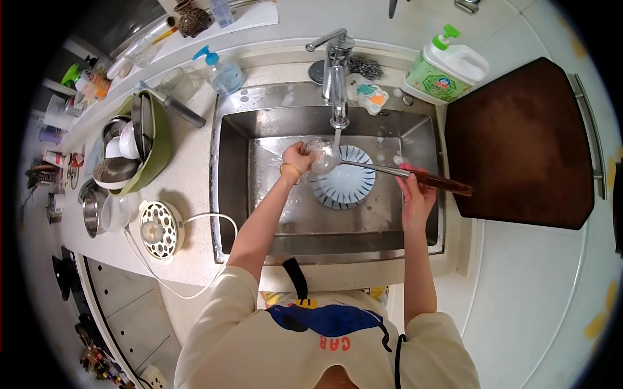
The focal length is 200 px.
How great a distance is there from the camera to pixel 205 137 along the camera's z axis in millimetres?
431

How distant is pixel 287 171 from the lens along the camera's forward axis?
16.72 inches

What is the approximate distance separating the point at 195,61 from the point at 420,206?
0.70 m

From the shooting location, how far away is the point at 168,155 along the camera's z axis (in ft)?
1.37

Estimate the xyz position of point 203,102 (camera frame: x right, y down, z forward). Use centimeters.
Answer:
(-33.5, -29.4, 42.7)

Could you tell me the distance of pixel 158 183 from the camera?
426mm

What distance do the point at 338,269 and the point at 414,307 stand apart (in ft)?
0.64

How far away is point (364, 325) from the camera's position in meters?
0.26

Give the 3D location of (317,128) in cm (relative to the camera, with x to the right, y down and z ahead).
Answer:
(-2.3, -28.3, 67.3)

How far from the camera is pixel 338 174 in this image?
24.22 inches

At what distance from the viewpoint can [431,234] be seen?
0.48m

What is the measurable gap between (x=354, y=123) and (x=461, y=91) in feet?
1.66

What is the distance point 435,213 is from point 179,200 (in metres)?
0.68

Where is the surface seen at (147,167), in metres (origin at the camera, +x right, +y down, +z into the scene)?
(-0.519, -0.120, 0.411)

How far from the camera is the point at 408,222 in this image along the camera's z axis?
0.36m

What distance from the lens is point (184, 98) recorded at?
41.7 centimetres
